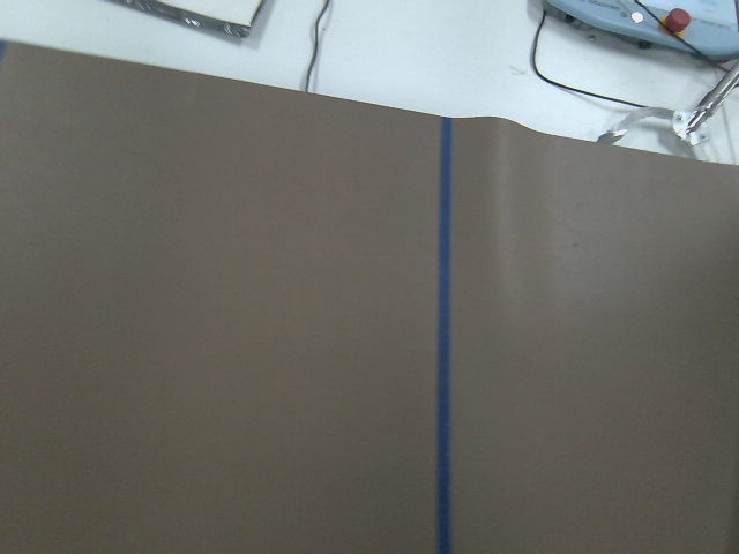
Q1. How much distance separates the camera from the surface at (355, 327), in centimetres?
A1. Maybe 42.5 centimetres.

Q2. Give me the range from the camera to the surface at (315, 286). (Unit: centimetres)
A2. 43.2 centimetres from the camera.

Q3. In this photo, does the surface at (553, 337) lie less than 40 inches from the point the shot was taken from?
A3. Yes.

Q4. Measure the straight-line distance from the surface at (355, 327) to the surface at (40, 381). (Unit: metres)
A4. roughly 0.228 metres

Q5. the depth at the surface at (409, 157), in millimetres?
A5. Estimated at 487 millimetres.

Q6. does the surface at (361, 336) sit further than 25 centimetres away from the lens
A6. Yes.

